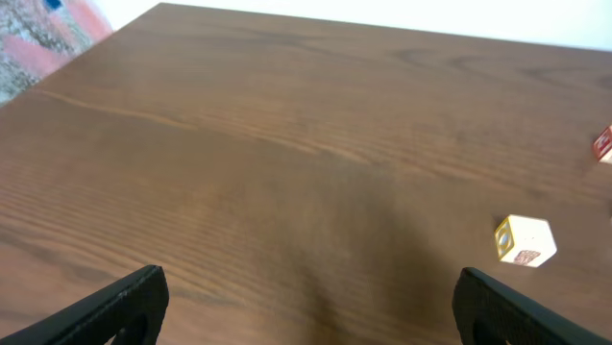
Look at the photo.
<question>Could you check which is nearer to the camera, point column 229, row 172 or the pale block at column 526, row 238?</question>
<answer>The pale block at column 526, row 238</answer>
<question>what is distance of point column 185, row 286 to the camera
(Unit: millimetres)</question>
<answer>262 millimetres</answer>
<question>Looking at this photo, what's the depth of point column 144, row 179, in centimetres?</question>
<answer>34.1 centimetres</answer>
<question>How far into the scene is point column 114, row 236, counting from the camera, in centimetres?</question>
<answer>29.5 centimetres</answer>
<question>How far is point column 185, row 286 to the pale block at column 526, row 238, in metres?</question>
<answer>0.283 metres</answer>
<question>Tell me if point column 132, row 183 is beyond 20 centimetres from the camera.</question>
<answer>Yes</answer>
